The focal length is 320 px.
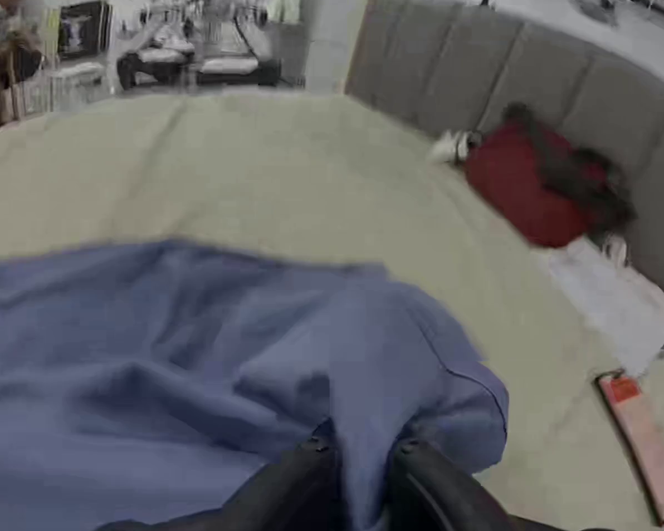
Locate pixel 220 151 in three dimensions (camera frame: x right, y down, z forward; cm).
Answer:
(-14.8, -15.1, 39.0)

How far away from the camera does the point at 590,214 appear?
34.2cm

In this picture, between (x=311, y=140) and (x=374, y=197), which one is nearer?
(x=374, y=197)

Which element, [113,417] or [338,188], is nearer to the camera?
[113,417]

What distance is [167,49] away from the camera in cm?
249.8

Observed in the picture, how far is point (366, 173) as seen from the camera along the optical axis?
16.44 inches

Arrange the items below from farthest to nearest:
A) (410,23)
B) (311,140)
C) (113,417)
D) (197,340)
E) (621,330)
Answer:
(410,23)
(311,140)
(621,330)
(197,340)
(113,417)

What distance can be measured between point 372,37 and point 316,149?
534 millimetres

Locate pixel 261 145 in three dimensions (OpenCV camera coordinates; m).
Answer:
(-0.102, -0.171, 0.429)

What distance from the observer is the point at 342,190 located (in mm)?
366

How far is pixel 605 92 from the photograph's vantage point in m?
0.338

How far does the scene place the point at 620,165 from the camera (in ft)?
1.167

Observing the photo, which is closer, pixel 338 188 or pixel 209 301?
pixel 209 301

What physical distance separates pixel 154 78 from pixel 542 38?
3360 millimetres

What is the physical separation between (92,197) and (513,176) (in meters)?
0.538

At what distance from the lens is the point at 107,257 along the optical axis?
7.22 inches

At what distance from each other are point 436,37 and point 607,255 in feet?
1.878

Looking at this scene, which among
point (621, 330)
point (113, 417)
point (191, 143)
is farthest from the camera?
point (191, 143)

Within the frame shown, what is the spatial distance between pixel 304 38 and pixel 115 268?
309.3 centimetres

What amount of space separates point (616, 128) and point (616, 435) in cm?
46.9

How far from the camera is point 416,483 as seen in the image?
6.9cm

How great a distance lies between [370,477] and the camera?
3.41 inches

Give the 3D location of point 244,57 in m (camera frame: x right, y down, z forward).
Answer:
(-0.767, -1.747, 2.256)
